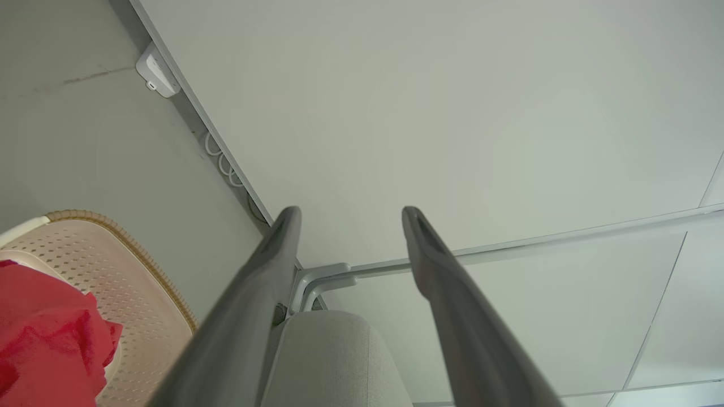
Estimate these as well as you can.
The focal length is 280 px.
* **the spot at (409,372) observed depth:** 1310 mm.
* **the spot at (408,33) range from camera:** 524 mm.
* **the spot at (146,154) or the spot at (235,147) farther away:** The spot at (235,147).
